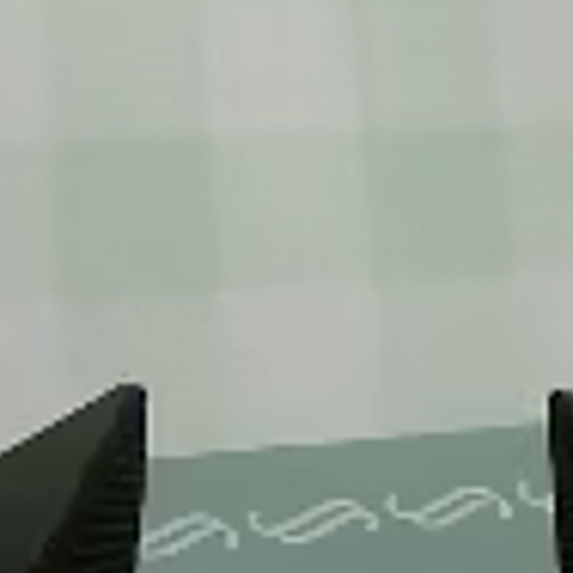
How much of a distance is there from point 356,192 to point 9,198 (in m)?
0.08

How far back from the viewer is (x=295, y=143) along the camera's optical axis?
361 mm

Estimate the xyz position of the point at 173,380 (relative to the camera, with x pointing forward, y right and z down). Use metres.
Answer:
(0.349, -0.026, 0.022)

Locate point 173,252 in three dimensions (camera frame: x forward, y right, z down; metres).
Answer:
(0.352, -0.027, -0.008)

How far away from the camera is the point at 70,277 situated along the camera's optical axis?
0.35 m

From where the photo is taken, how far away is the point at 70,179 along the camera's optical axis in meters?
0.35

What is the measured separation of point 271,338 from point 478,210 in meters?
0.06

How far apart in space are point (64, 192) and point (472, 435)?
0.12m

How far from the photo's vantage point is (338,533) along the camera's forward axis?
35.3 centimetres

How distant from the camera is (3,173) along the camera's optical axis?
0.35 meters

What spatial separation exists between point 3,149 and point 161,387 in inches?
2.64

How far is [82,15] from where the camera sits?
0.35 m

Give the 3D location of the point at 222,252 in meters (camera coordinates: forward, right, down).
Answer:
(0.355, -0.015, -0.008)

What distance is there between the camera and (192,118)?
1.170ft

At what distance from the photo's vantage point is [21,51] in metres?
0.35

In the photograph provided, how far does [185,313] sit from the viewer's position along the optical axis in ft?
1.15

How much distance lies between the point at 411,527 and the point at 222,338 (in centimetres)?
6.5

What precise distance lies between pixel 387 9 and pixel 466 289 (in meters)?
0.07
